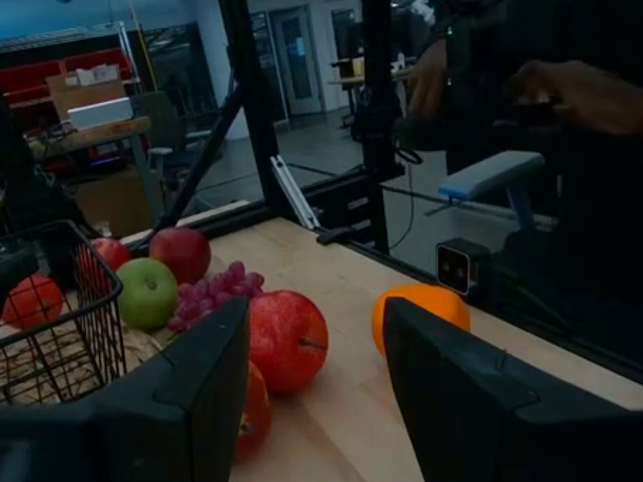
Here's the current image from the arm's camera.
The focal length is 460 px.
From the camera's view, is the claim 'the green apple is not left of the fruit at pixel (287, 349)' mistaken?
yes
Coming at the green apple from the side nearest the gripper: is that from the left or right in the image?
right
